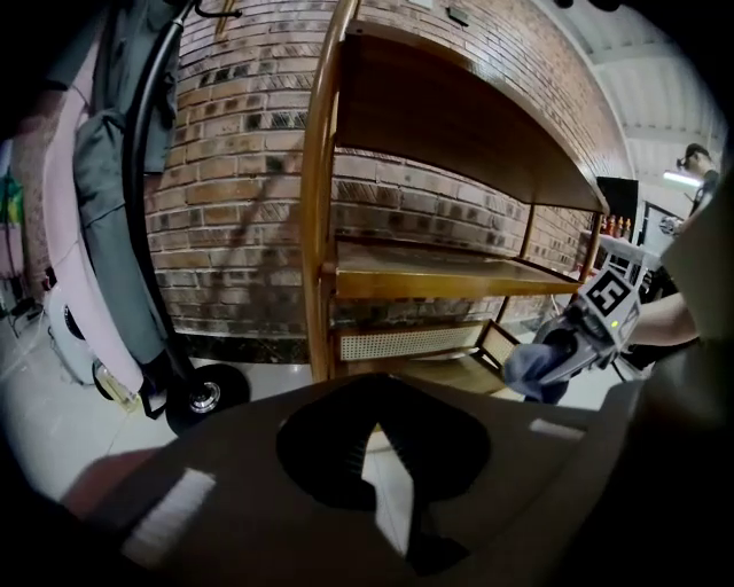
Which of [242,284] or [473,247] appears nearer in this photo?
[242,284]

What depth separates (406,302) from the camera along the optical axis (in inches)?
23.06

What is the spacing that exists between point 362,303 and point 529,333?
1.150 metres

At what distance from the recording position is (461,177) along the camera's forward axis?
1.418ft

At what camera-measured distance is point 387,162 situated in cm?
38.7

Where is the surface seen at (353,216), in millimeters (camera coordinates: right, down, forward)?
(-41, -203, 436)

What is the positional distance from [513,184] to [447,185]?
0.598 ft

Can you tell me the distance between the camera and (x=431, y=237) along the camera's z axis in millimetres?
507

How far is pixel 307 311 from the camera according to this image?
0.168 m

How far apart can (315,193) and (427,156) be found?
0.328m

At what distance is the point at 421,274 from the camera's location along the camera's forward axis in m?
0.143

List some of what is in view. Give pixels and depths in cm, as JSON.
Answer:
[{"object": "brick wall", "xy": [241, 171], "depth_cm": 32.5}]

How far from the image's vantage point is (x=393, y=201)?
0.439 m

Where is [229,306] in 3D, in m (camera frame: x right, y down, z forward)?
(-0.441, 0.046, 0.462)

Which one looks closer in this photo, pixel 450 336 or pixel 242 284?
pixel 242 284

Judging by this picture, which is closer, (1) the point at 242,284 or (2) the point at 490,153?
(2) the point at 490,153

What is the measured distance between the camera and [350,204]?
0.422 m

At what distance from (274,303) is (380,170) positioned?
481 millimetres
